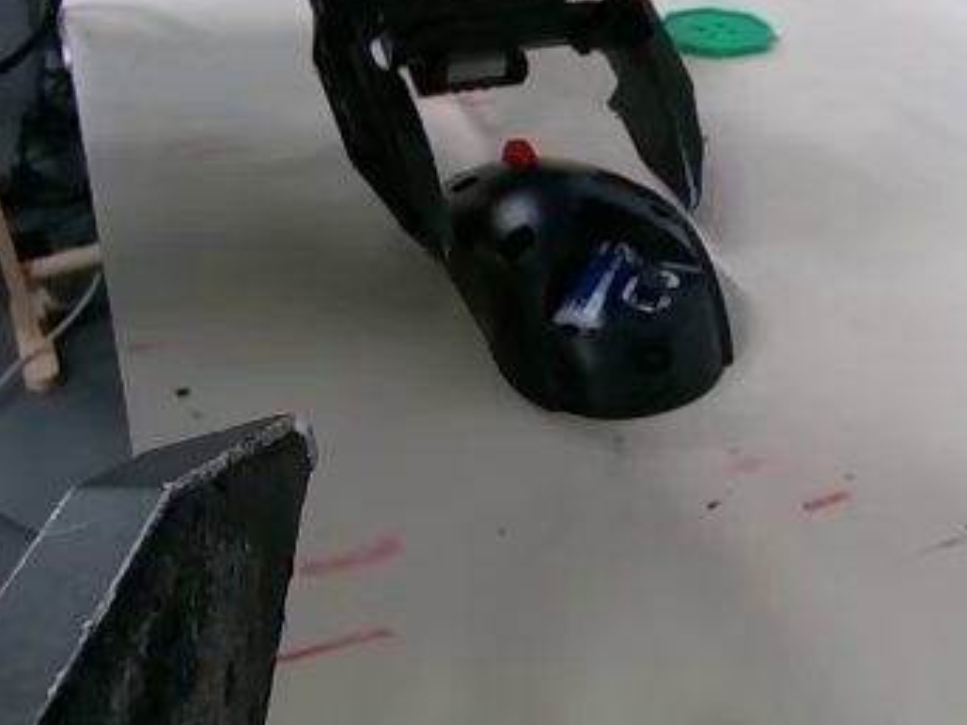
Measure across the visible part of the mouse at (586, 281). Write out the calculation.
Real size ≈ 6.0 cm
Opposite edges: (484, 335), (691, 226)
Apparent size = √((691 − 484)² + (335 − 226)²) = 234 px
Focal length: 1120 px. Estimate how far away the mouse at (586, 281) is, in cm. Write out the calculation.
Depth = focal length × real size / apparent size = 1120 × 6.0 / 234 = 28.7 cm
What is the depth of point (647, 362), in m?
0.266
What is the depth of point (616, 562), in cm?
23.6
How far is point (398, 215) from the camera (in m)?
0.300
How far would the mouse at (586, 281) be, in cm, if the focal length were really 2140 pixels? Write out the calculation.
Depth = focal length × real size / apparent size = 2140 × 6.0 / 234 = 54.9 cm
